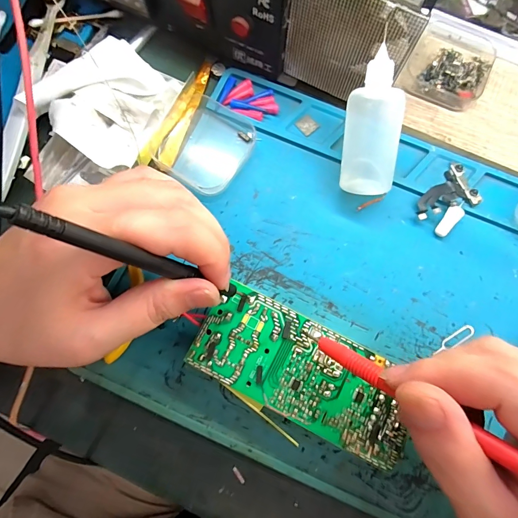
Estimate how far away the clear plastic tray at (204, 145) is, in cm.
26.0
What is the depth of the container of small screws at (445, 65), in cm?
27.6
